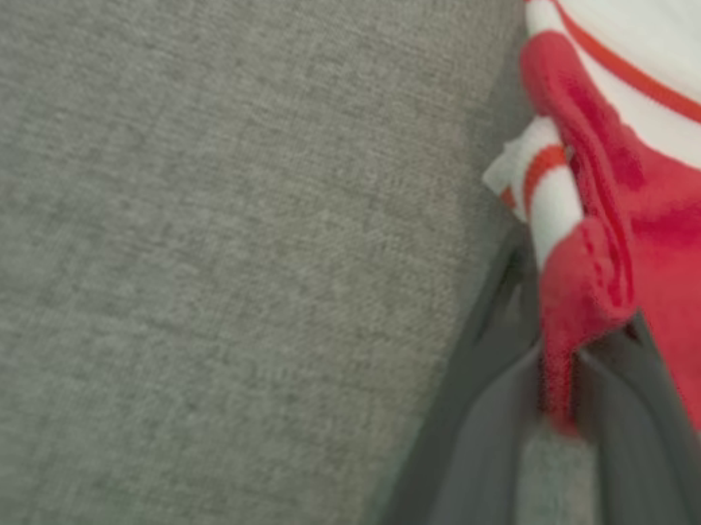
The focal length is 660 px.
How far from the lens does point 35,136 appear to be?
0.108m

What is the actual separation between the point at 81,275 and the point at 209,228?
0.017 metres

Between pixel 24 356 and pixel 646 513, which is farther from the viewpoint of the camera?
pixel 24 356

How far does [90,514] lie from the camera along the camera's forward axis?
0.091 m

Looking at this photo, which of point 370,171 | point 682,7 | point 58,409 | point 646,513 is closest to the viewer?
point 646,513

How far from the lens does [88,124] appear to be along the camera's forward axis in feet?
0.362

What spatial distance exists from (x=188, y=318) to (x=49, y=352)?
1.7cm

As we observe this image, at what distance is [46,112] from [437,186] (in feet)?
0.196

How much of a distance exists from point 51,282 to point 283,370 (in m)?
0.032

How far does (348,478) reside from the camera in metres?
0.097

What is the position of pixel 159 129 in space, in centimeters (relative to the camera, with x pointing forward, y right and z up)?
(11.2, -2.9, 2.1)

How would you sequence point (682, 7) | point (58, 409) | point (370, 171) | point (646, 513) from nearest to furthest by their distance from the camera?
point (646, 513) < point (58, 409) < point (370, 171) < point (682, 7)

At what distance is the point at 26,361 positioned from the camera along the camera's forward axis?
0.097 m

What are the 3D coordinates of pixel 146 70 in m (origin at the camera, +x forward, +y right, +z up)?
(0.115, -0.032, 0.031)

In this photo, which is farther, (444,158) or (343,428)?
(444,158)

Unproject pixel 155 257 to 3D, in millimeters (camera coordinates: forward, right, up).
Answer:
(104, -26, 1)

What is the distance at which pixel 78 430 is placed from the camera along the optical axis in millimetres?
94

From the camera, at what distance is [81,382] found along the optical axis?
0.096m

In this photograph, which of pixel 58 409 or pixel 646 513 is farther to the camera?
pixel 58 409

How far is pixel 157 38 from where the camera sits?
0.118 metres

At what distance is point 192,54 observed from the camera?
0.118 meters
